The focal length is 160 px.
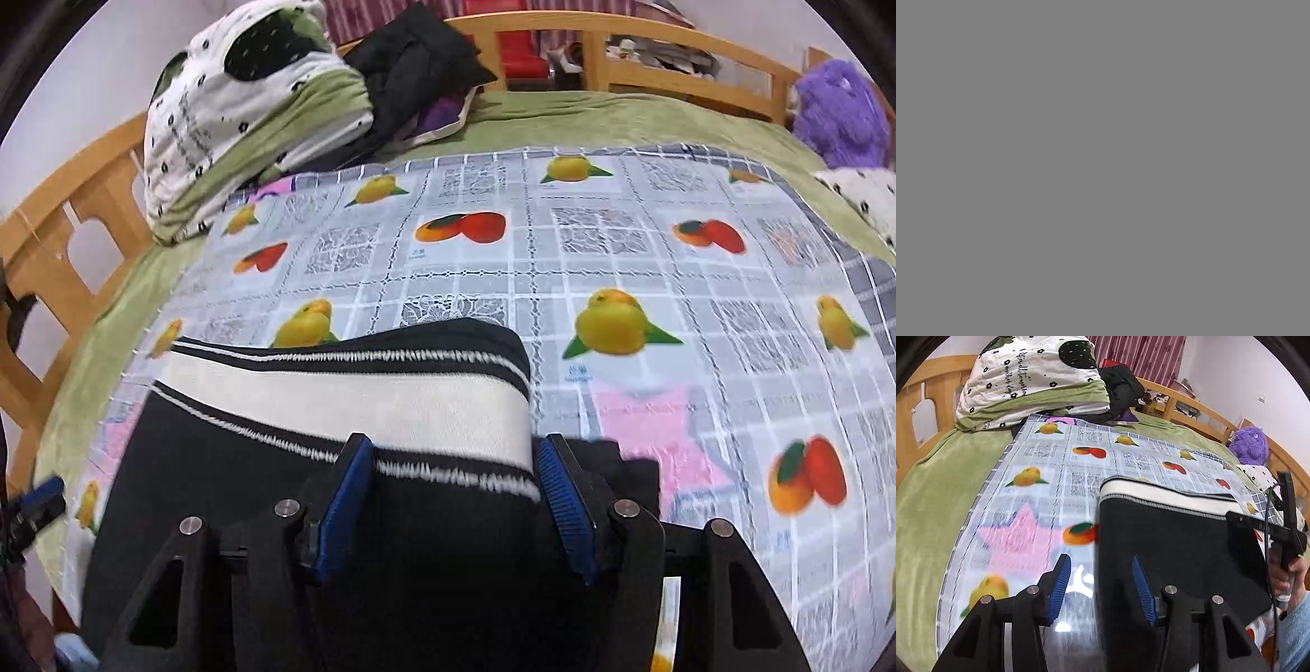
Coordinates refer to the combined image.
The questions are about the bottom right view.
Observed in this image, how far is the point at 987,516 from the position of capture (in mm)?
217

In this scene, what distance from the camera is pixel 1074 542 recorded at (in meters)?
0.22

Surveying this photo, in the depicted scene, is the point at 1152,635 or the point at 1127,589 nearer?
the point at 1152,635

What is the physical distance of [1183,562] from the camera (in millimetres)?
178

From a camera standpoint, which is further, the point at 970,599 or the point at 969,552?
the point at 969,552

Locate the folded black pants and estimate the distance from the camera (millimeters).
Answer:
[1173, 550], 190 millimeters

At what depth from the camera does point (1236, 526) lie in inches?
8.81

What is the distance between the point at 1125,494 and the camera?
0.24m

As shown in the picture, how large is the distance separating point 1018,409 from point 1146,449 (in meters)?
0.46

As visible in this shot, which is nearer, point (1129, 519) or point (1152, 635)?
point (1152, 635)

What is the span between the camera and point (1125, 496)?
0.769ft

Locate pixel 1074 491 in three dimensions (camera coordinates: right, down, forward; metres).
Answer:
(-0.053, -0.023, 0.295)

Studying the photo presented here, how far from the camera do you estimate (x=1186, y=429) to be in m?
0.96

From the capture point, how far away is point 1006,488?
269 mm

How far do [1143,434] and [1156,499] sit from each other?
0.51 metres

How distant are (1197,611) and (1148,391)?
6.942 feet

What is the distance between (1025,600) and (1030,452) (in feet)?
1.23

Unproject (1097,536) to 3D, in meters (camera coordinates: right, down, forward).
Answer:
(-0.008, 0.048, 0.237)
